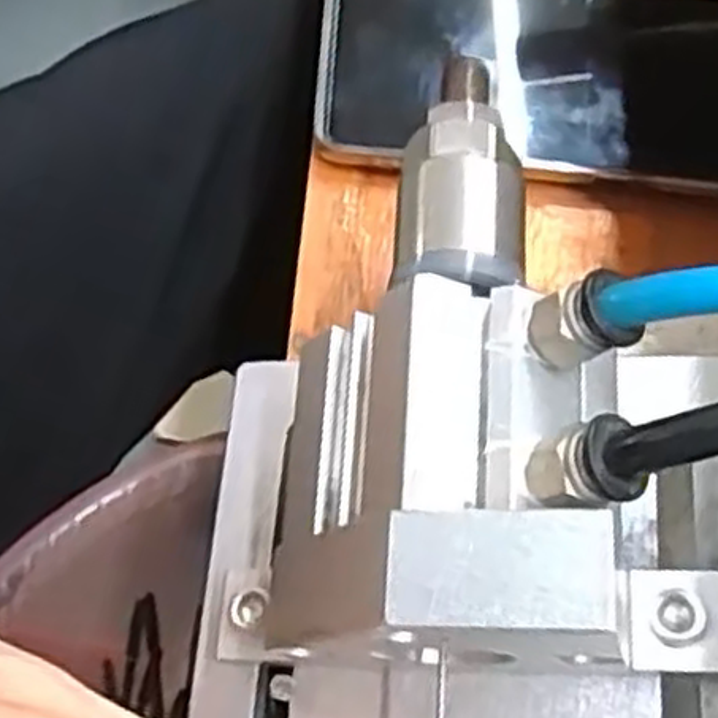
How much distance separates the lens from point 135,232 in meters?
0.421

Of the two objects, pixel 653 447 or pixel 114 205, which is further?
pixel 114 205

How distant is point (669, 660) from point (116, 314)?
0.263 metres

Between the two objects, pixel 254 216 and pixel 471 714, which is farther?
pixel 254 216

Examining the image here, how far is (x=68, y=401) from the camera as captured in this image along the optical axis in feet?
1.375

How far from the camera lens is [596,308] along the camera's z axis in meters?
0.186

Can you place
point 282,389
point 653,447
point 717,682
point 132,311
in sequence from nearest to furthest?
point 653,447 < point 717,682 < point 282,389 < point 132,311

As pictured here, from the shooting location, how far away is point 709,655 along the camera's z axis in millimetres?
211

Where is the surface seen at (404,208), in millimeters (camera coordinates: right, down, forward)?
(10, -33, 236)

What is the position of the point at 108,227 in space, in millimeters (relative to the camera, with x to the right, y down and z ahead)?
(-97, -51, 422)

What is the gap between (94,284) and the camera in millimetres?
414

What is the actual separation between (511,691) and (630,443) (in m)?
0.083

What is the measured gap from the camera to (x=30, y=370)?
416 millimetres

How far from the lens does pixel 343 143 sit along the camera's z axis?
31.8 cm

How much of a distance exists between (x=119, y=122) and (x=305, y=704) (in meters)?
0.267

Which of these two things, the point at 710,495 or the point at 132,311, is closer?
the point at 710,495

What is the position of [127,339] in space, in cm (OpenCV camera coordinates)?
(-8.7, -0.7, 41.2)

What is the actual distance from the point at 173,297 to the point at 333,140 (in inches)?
4.78

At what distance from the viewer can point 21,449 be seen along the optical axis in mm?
423

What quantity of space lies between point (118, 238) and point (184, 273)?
0.030 m

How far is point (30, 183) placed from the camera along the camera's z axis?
0.423 m

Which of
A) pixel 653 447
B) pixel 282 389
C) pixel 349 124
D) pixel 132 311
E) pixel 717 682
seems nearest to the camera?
pixel 653 447
